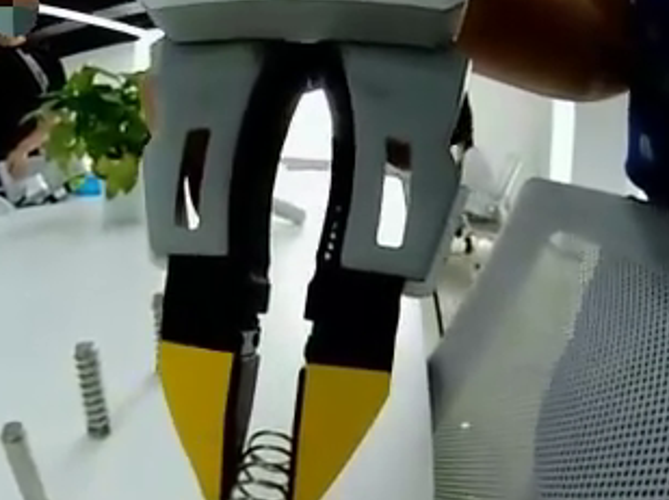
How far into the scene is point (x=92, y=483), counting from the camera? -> roughly 18.8 cm
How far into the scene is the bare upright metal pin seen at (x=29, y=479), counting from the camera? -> roughly 14.4 cm
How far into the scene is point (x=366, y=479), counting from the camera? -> roughly 21.9 cm
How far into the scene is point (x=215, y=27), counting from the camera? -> roughly 10.2 cm
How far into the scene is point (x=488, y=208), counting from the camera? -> roughly 379.3 cm
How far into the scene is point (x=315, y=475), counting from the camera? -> roughly 10.2 cm
